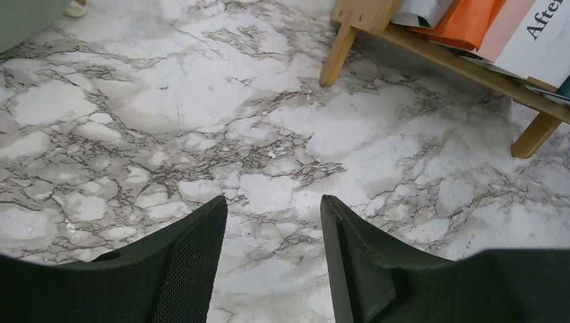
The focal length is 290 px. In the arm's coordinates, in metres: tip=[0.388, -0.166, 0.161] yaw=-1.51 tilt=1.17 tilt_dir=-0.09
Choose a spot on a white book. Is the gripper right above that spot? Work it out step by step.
White book: at (424, 16)
Going straight down, the gripper lands at: (227, 222)
Error right in the image ≈ 0.123 m
Error up in the image ≈ 0.153 m
Image right, in the arm's axes = (cos(yaw), sin(yaw)) = (cos(-1.51), sin(-1.51)) = (0.061, -0.998)
Image up, in the arm's axes = (-sin(yaw), cos(yaw)) = (0.998, 0.061)
Move = error right * image right + error up * image up = 0.123 * (0.061, -0.998) + 0.153 * (0.998, 0.061) = (0.160, -0.113) m
New position = tip + move = (0.388, -0.166) + (0.160, -0.113) = (0.548, -0.279) m
Length of the move = sqrt(0.160^2 + (-0.113)^2) = 0.196 m
Lined up (within 0.02 m)? 0.196 >= 0.02, so no
